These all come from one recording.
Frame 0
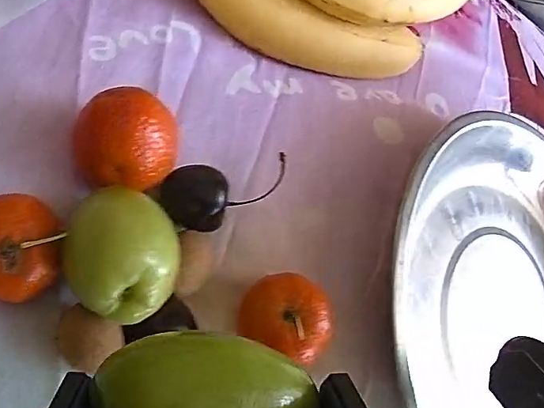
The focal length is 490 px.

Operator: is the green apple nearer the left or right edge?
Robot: Left.
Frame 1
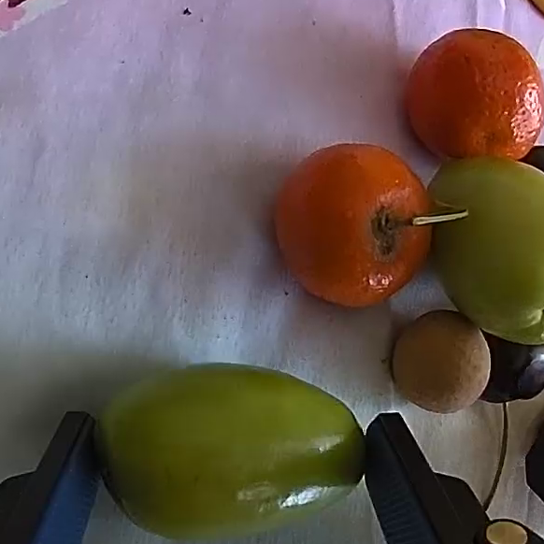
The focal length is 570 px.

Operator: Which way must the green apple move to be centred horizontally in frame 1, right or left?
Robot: Left.
